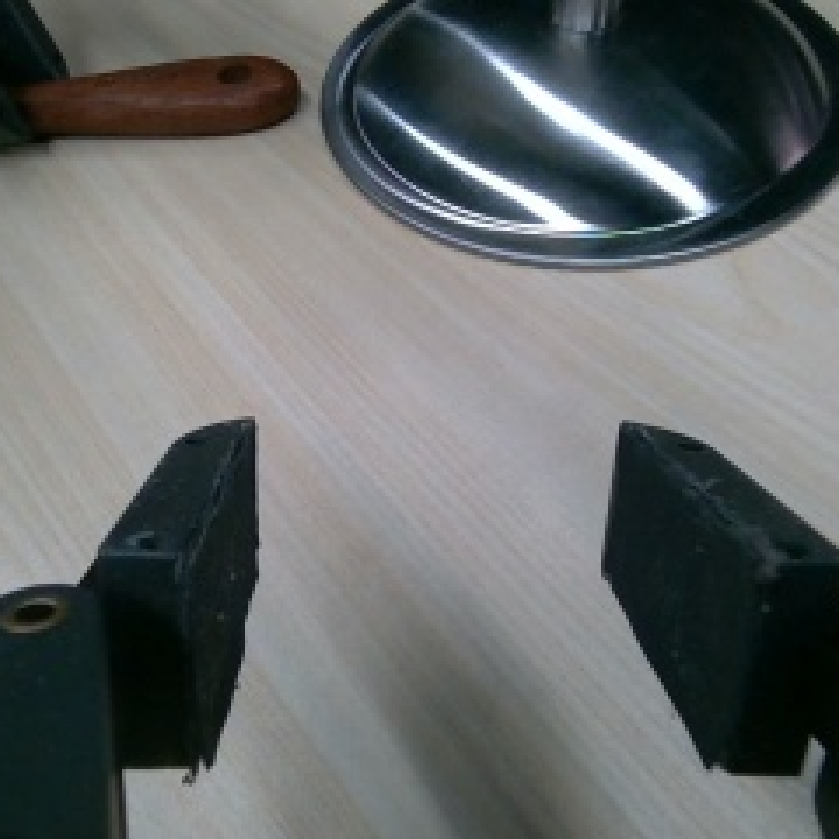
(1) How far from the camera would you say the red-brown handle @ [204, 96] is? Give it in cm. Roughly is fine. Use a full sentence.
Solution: The red-brown handle @ [204, 96] appears at a camera distance of 22 cm.
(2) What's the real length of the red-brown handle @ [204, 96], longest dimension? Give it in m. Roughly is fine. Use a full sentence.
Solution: Taking its longest dimension, the red-brown handle @ [204, 96] measures about 0.08 m.
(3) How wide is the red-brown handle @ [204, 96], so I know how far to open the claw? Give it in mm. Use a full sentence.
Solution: To grasp the red-brown handle @ [204, 96], the gripper must open about 20 mm.
